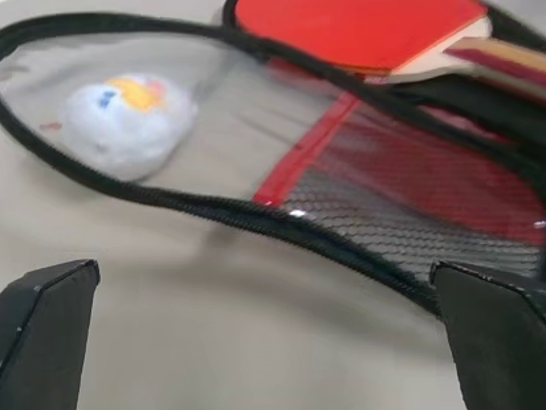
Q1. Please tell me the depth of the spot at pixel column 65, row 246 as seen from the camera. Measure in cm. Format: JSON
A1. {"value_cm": 20.7}

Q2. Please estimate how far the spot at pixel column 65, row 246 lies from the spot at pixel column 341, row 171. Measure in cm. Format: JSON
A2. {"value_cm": 11.9}

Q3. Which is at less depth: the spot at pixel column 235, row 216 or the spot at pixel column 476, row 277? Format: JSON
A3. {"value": "spot at pixel column 476, row 277"}

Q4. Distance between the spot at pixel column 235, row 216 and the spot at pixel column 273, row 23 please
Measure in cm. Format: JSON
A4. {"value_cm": 18.8}

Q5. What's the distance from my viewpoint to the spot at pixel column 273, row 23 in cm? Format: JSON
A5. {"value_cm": 32.8}

